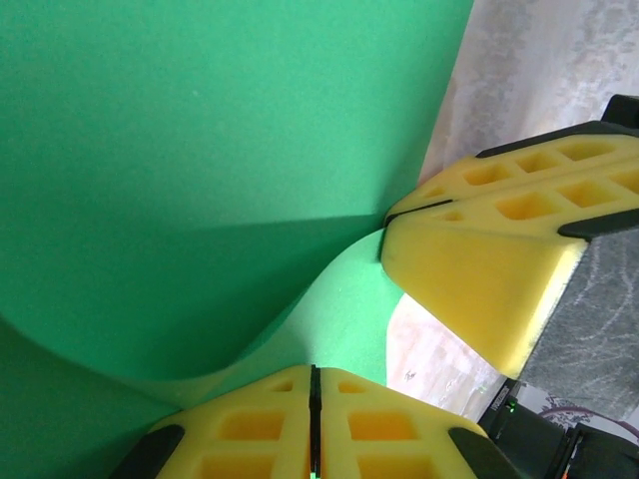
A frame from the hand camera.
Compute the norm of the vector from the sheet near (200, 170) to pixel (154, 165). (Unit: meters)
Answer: 0.007 m
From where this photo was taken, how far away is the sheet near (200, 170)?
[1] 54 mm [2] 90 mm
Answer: 1
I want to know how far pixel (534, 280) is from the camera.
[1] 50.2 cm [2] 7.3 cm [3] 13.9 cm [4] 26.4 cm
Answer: 2
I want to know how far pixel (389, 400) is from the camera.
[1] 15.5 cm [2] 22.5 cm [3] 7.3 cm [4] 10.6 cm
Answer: 3
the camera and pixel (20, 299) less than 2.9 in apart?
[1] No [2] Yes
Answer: 2
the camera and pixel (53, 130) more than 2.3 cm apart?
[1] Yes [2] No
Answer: 1
